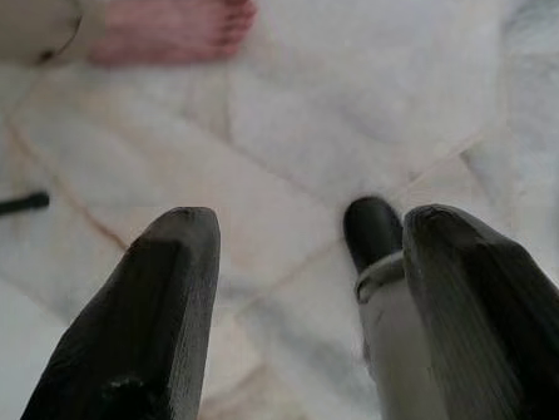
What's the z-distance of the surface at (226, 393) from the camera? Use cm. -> 67.0 cm.
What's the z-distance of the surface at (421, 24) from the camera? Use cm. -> 60.8 cm.
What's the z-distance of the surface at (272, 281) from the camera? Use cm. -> 65.5 cm.
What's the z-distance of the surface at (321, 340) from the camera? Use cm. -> 65.0 cm.
